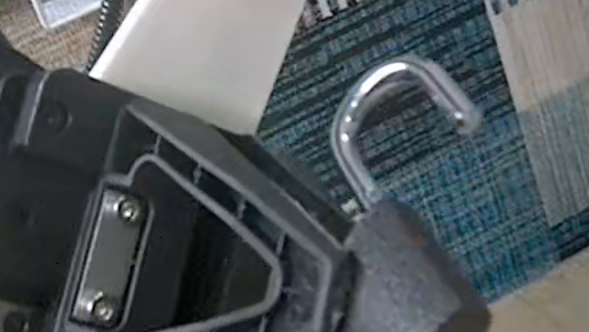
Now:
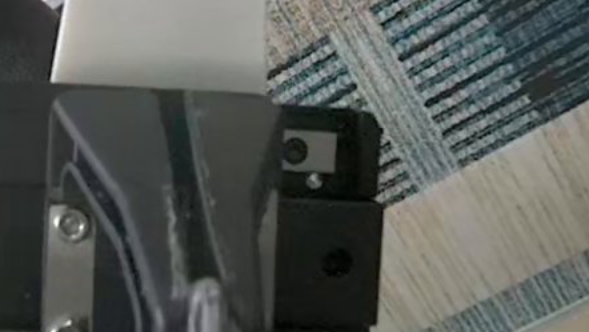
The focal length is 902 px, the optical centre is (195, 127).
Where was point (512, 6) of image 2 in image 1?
hidden
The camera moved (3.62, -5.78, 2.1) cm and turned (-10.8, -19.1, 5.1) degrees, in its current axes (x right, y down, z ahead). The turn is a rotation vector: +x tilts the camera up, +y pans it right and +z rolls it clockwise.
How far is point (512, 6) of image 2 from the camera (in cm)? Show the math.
Same point in image 1: hidden, so can't triangulate
Depth by eye ≈ 65.1 cm
